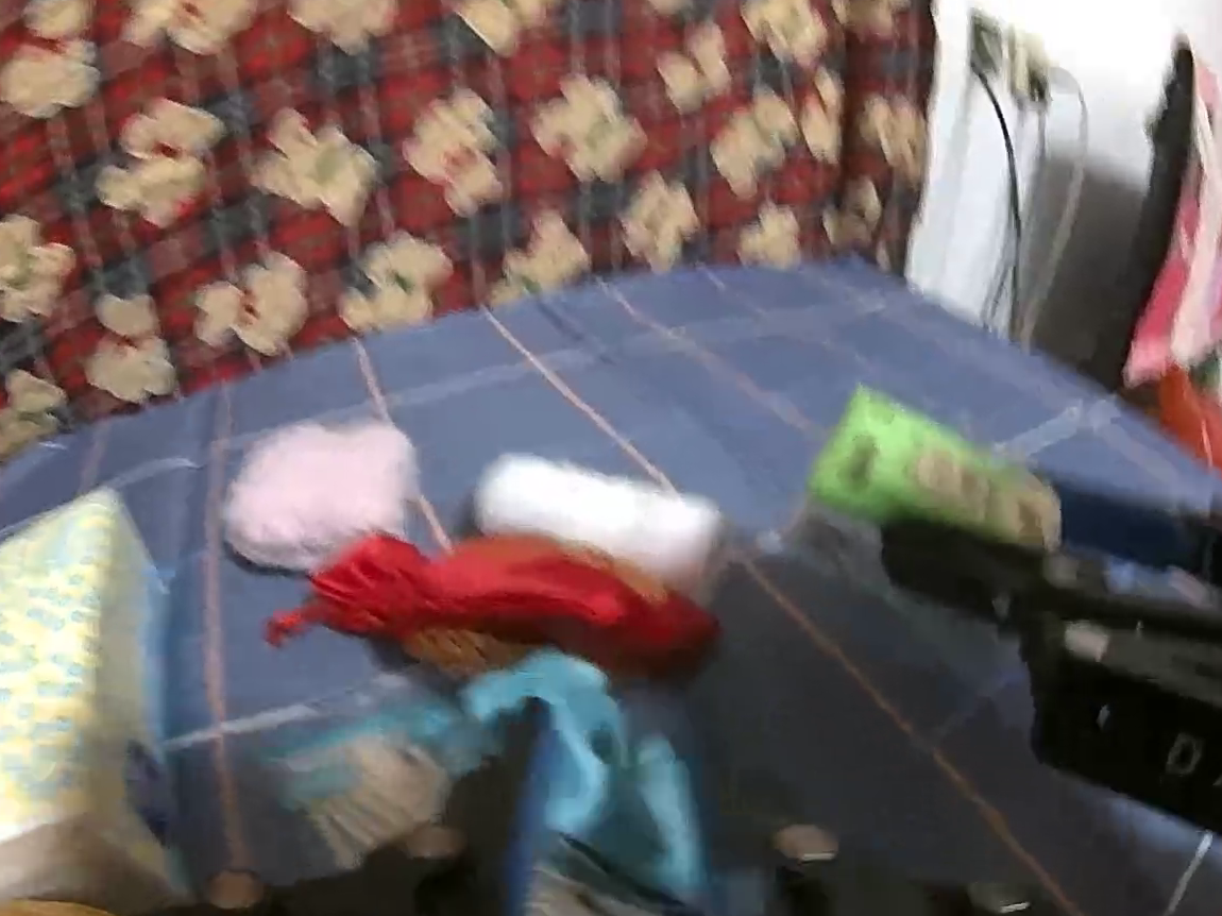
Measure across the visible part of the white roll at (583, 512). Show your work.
True span ~ 8.0 cm
Opposite edges: (481, 482), (718, 552)
Span in pixels = sqrt((718 - 481)**2 + (552 - 482)**2) = 247 px
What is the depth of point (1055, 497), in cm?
14.9
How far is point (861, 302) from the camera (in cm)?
44.7
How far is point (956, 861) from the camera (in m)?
0.138
